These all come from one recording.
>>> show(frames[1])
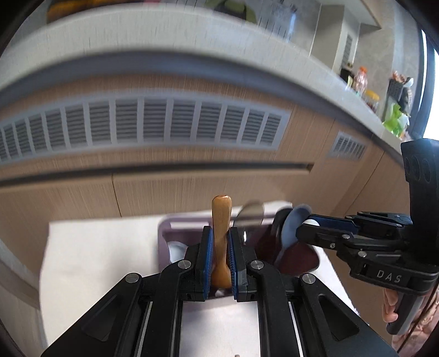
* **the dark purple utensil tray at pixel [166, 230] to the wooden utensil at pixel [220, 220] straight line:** 7.3 cm.
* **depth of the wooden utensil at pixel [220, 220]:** 12.3 cm.
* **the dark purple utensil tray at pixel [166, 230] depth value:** 16.4 cm.
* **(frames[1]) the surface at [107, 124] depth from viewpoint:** 17.5 cm.
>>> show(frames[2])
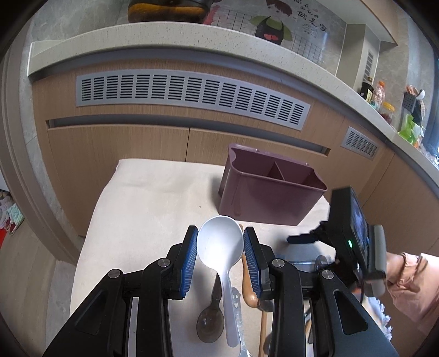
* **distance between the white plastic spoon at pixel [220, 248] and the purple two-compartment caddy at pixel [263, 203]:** 16.3 cm.
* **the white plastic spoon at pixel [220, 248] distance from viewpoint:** 13.0 cm.
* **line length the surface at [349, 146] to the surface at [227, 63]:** 49.2 cm.
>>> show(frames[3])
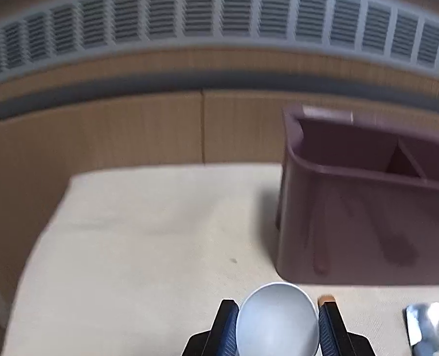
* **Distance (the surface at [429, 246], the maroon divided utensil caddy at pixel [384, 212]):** 5.6 cm.
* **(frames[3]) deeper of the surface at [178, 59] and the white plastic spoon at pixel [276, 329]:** The surface at [178, 59].
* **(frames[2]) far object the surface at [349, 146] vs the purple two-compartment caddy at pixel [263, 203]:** The surface at [349, 146].
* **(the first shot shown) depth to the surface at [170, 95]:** 18.7 cm.
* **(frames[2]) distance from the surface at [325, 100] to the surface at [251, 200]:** 36.0 cm.
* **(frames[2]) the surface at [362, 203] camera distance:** 63.2 cm.
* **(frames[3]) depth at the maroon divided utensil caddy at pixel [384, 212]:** 16.1 cm.
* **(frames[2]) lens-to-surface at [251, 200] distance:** 27.0 cm.
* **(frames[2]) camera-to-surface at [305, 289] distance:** 6.3 cm.
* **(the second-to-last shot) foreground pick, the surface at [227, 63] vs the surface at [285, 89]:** The surface at [227, 63].
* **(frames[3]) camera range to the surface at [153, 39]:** 28.6 cm.
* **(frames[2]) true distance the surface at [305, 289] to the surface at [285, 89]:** 40.3 cm.
